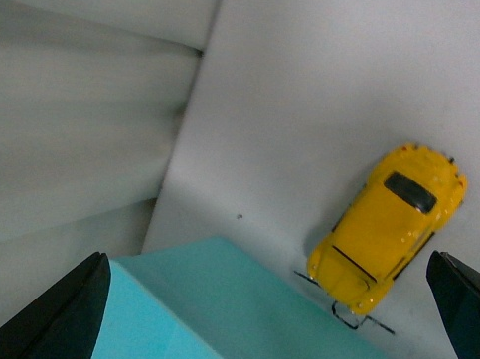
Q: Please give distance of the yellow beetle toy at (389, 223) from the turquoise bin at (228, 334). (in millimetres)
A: 99 mm.
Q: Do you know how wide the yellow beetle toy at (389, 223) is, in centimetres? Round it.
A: 4 cm.
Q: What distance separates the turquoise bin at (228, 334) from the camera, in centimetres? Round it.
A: 20 cm.
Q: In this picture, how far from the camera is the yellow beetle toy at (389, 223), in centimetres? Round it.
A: 20 cm.
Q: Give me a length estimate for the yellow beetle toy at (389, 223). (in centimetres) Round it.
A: 10 cm.
